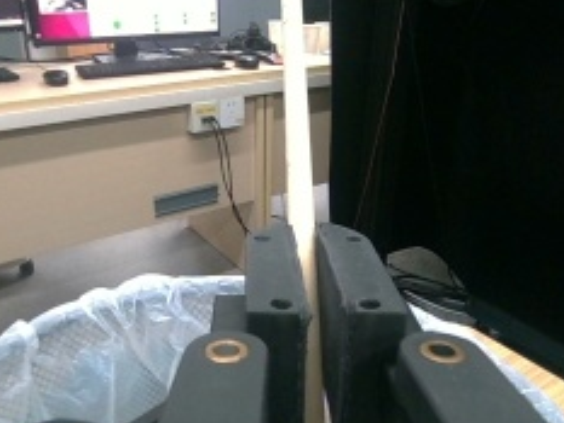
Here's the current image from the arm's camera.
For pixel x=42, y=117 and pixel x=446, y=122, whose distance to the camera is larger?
pixel x=446, y=122

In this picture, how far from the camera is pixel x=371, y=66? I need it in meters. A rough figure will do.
about 1.4 meters

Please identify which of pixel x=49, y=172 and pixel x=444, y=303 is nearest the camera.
pixel x=49, y=172

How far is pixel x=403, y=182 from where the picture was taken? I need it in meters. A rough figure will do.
about 1.6 meters

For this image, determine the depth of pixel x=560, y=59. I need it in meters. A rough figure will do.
about 1.2 meters

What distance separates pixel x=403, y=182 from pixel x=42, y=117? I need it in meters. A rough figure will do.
about 1.0 meters

